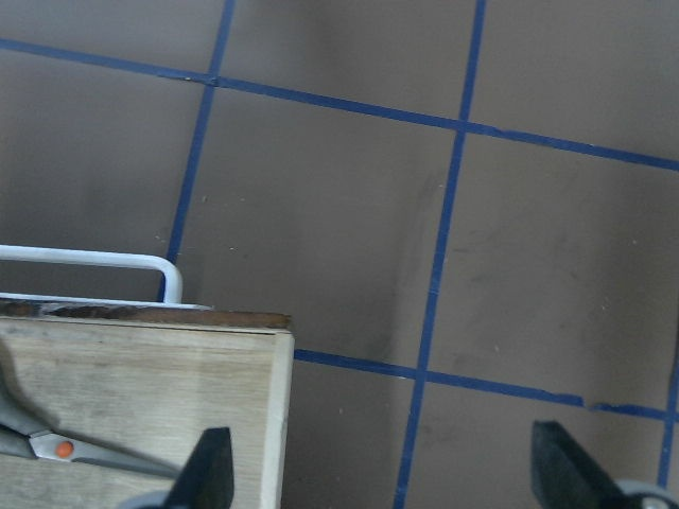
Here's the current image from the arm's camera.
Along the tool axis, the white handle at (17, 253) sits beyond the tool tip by 0.151 metres.
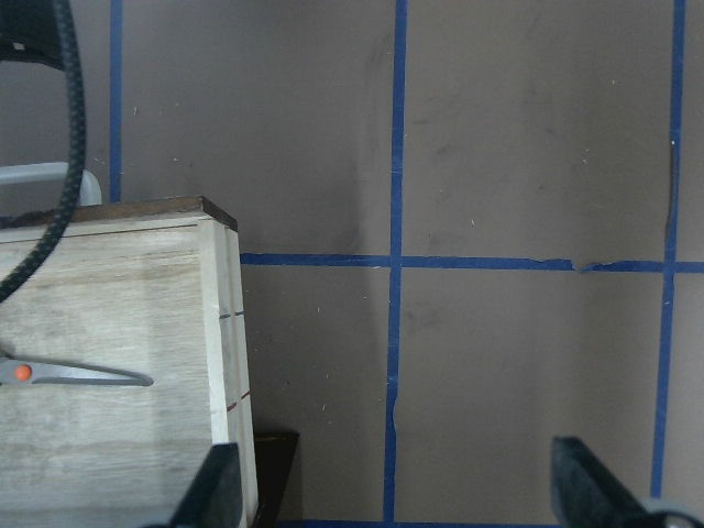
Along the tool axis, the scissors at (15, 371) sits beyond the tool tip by 0.166 metres.
